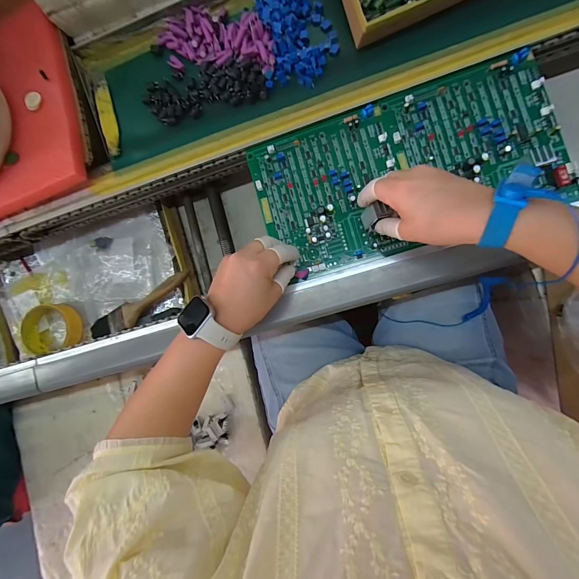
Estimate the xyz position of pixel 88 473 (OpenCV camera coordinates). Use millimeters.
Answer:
(-192, 176, 298)

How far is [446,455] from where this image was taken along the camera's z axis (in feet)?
0.755

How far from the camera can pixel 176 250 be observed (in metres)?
0.506

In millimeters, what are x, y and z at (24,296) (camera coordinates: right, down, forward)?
(-460, 12, 543)

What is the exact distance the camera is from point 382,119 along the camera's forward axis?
0.390 meters

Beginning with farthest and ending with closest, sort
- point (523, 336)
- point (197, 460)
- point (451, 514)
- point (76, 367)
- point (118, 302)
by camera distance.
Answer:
point (523, 336), point (118, 302), point (76, 367), point (197, 460), point (451, 514)

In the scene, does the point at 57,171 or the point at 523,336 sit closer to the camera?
the point at 57,171

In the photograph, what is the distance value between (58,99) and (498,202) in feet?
1.773

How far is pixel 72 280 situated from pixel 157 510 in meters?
0.436

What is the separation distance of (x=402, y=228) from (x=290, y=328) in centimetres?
29.9

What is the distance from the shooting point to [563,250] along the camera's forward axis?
0.254m

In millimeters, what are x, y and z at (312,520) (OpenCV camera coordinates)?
(17, 167, 226)

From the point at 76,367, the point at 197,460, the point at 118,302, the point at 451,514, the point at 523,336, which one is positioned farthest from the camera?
the point at 523,336

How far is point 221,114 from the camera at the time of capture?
0.415 metres

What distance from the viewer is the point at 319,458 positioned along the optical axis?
0.865ft

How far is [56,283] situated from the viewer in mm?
543

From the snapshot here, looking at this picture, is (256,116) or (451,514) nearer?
(451,514)

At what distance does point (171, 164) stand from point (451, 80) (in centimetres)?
37.0

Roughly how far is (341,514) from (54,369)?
0.422 m

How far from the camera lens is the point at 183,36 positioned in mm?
422

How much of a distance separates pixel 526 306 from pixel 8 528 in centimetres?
211.6

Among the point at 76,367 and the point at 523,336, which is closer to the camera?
the point at 76,367

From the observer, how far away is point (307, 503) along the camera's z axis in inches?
9.36
